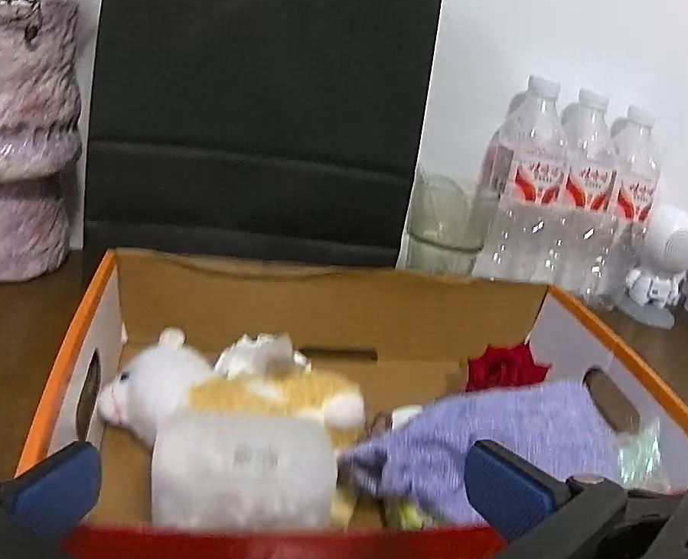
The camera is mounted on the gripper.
farther from lens, the white pack at (241, 466) or the black paper bag at (264, 98)	black paper bag
the purple cloth at (532, 420) vs the cardboard box at (326, 278) nearer camera	purple cloth
depth to the point at (101, 269) (millimeters)	323
the point at (439, 421) depth (from camera) (millimeters)	273
the point at (543, 400) camera depth (millimeters)	280
nearest pick (the point at (621, 213), the point at (291, 149))	point at (291, 149)
depth reading for the point at (76, 430) (millimeters)	238
